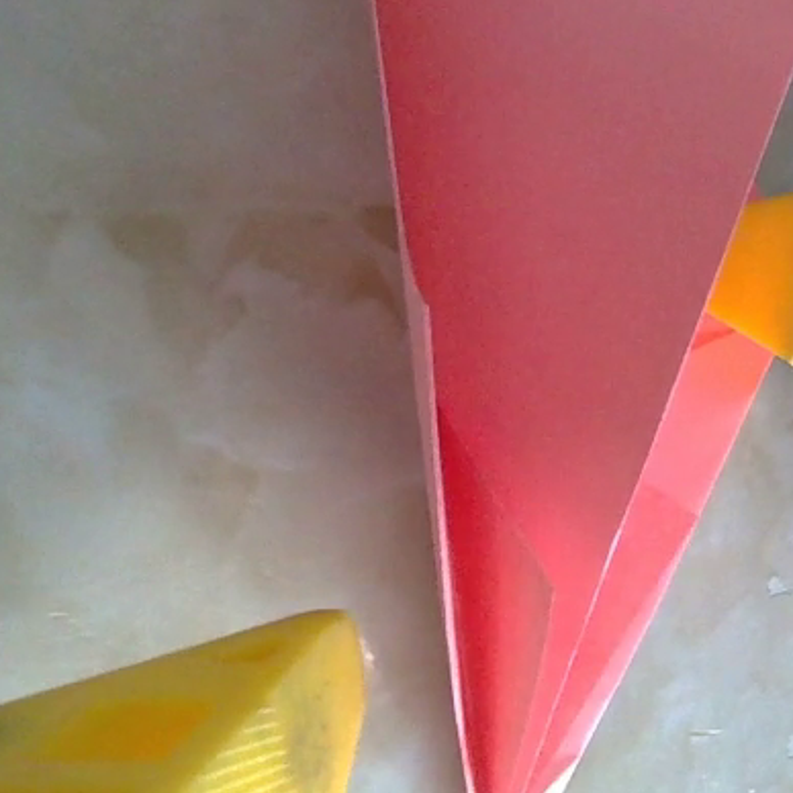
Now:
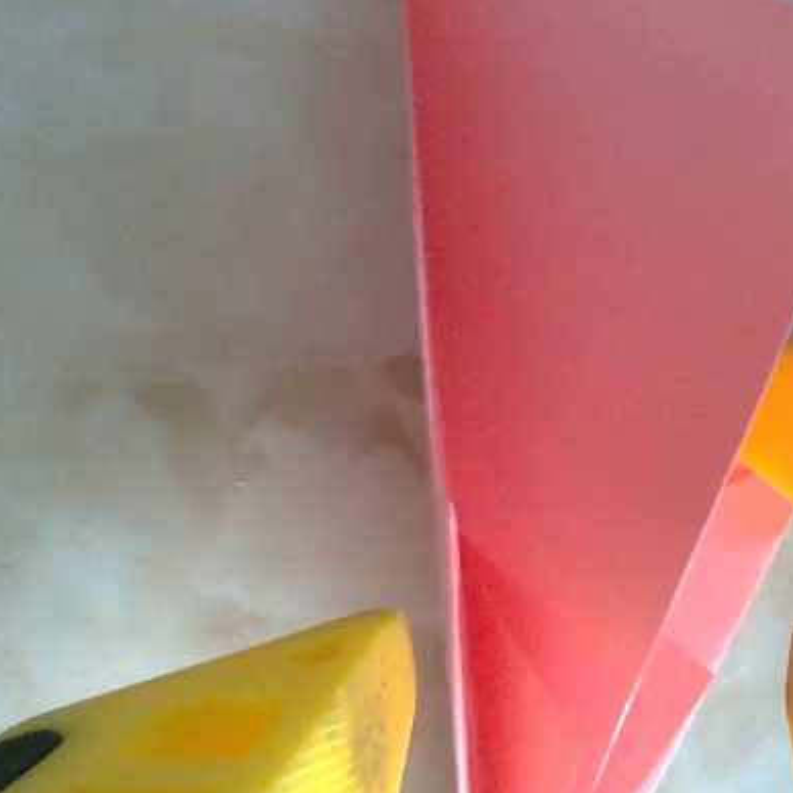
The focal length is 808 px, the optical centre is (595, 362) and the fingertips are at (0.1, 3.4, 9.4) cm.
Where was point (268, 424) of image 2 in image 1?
[246, 267]
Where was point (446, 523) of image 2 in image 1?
[424, 385]
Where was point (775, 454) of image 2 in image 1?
[746, 305]
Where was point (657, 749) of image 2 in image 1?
[644, 589]
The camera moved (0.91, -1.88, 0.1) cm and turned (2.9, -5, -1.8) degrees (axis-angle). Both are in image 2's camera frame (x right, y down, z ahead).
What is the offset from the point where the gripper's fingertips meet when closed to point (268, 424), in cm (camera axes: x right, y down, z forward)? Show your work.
In image 1: (246, 267)
Lens distortion: small
Corrected for the turn = (246, 267) rotated by (-2.9, 5, 1.8) degrees = (331, 301)
Shift in y = 301 − 424 = -123 px
Pixels from centre = 301 − 362 = -61 px
Depth = (focal length × move down − pixels from centre × move ahead) ÷ shift = (808 × (-1.88) − (-61) × 0.1) ÷ (-123) = (-1519.04 − (-6.1)) ÷ (-123) = -1512.94 ÷ (-123) = 12.3 cm
Right of the camera = (x − centre x) × depth ÷ focal length = (268 − 595) × 12.3 ÷ 808 = -5.0 cm
Down from the camera = (y − centre y) × depth ÷ focal length = (424 − 362) × 12.3 ÷ 808 = 0.9 cm
Offset = (right, down, depth) − fingertips = (-5.0, 0.9, 12.3) − (0.1, 3.4, 9.4) = (-5.1, -2.5, 2.9) cm
Would closing now pinch that exact spot? no
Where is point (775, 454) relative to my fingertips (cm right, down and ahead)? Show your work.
In image 1: (746, 305)
Lens distortion: small
Corrected for the turn = (746, 305) rotated by (-2.9, 5, 1.8) degrees = (821, 351)
Shift in y = 351 − 454 = -103 px
Pixels from centre = 351 − 362 = -11 px
Depth = (focal length × move down − pixels from centre × move ahead) ÷ shift = (808 × (-1.88) − (-11) × 0.1) ÷ (-103) = (-1519.04 − (-1.1)) ÷ (-103) = -1517.94 ÷ (-103) = 14.7 cm
Right of the camera = (x − centre x) × depth ÷ focal length = (775 − 595) × 14.7 ÷ 808 = 3.3 cm
Down from the camera = (y − centre y) × depth ÷ focal length = (454 − 362) × 14.7 ÷ 808 = 1.7 cm
Offset = (right, down, depth) − fingertips = (3.3, 1.7, 14.7) − (0.1, 3.4, 9.4) = (3.2, -1.7, 5.3) cm
Would closing now pinch that exact spot? no
